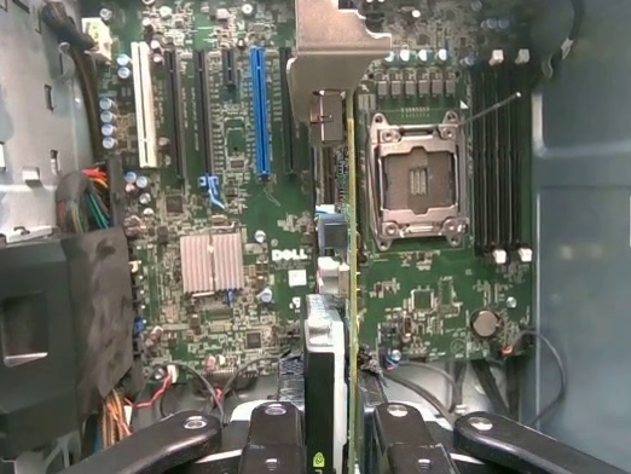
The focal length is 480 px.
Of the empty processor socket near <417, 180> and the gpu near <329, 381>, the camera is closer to the gpu.
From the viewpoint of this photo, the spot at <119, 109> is 33.5 cm away.
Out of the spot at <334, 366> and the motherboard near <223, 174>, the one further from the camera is the motherboard near <223, 174>.
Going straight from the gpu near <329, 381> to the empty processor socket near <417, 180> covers 26.0 cm.
